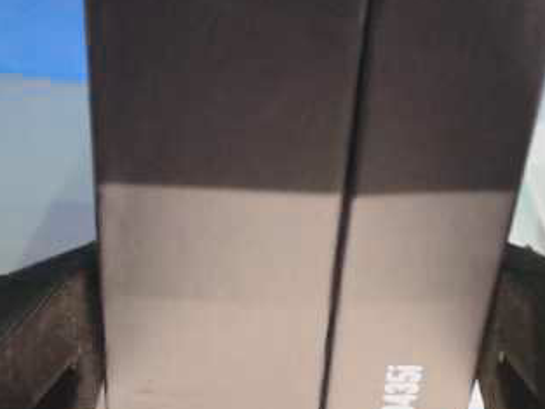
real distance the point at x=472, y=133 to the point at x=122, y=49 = 0.038 m
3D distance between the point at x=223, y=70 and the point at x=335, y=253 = 0.030 m
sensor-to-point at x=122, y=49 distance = 0.113 m
